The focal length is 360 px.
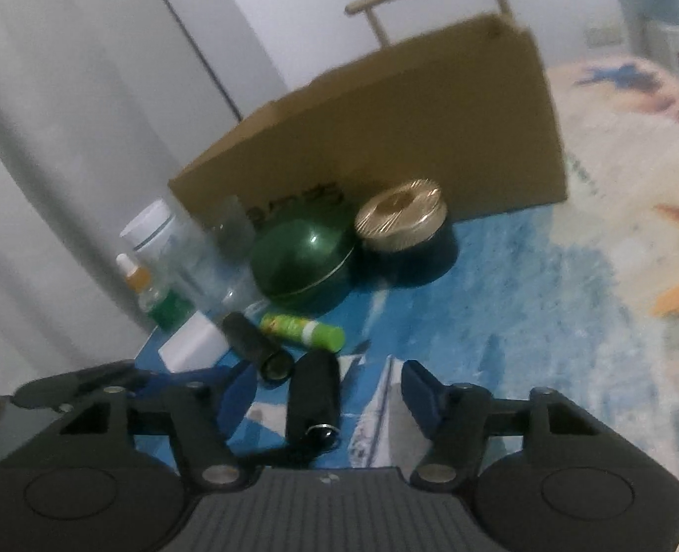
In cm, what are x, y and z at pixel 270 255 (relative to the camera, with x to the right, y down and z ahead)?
(-4.5, -1.3, 23.7)

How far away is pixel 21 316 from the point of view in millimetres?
711

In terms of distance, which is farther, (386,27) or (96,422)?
(386,27)

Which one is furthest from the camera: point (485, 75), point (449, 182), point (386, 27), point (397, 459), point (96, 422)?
point (386, 27)

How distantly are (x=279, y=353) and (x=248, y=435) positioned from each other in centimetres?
5.3

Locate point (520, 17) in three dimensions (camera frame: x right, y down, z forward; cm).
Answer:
(76.4, -108.5, 113.5)

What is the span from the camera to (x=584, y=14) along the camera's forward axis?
3.201 ft

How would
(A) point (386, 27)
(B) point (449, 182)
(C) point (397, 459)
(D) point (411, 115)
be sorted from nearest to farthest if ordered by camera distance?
(C) point (397, 459), (D) point (411, 115), (B) point (449, 182), (A) point (386, 27)

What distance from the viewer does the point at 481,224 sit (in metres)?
0.235

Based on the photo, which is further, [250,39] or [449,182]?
[250,39]

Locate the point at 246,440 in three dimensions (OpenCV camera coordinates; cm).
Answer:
(-5.3, 9.4, 19.4)

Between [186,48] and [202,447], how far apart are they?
156.4cm

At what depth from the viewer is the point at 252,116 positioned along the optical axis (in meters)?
0.409

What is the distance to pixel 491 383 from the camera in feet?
0.493

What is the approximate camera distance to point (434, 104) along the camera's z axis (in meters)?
0.194

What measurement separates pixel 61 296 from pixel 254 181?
34.70 inches

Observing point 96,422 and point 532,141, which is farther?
point 532,141

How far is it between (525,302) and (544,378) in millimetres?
47

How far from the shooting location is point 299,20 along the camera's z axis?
1.277 meters

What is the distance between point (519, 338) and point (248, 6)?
1.397 m

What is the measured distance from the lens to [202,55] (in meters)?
1.218

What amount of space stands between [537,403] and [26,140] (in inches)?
45.83

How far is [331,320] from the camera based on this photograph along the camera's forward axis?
238 mm
